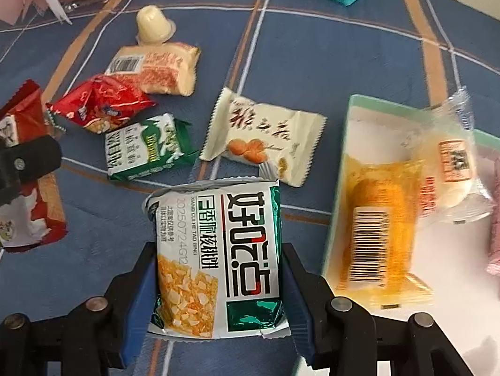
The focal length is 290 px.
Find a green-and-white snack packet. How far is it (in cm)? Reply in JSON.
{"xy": [151, 145], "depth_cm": 21.9}
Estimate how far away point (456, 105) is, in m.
0.162
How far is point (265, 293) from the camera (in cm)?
10.2
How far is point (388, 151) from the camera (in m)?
0.204
